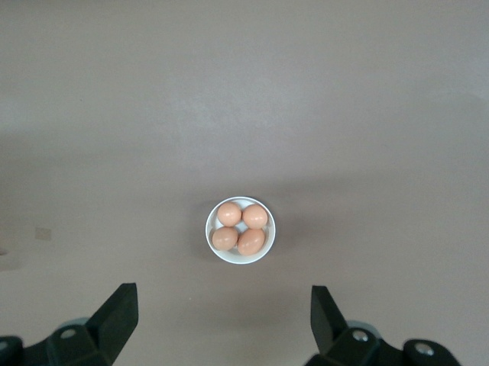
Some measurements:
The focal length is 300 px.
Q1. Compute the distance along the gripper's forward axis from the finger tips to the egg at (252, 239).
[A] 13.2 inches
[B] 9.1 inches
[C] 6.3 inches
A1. A

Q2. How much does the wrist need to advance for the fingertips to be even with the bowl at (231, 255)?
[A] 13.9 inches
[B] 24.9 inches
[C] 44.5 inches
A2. A

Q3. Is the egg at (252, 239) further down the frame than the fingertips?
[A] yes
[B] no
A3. B

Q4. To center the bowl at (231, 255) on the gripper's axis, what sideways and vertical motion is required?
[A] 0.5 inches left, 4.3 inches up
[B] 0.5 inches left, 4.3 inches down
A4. B

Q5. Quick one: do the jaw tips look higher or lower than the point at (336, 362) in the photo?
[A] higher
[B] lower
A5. A

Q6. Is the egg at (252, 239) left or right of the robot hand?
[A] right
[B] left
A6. A

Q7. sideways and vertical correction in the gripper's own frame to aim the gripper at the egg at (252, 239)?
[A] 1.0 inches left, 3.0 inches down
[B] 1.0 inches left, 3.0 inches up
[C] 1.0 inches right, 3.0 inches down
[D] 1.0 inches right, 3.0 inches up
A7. C

